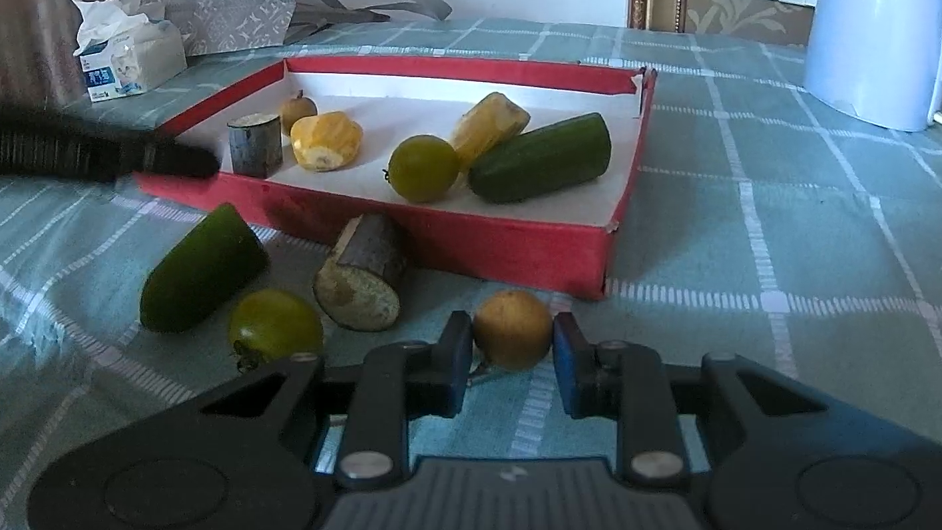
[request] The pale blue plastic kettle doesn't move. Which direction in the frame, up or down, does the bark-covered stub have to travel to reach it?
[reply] up
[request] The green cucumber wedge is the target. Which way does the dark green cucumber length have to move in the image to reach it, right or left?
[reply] left
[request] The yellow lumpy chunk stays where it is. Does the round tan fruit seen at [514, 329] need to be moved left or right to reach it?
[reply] left
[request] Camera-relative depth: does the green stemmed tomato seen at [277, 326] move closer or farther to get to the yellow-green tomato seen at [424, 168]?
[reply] farther
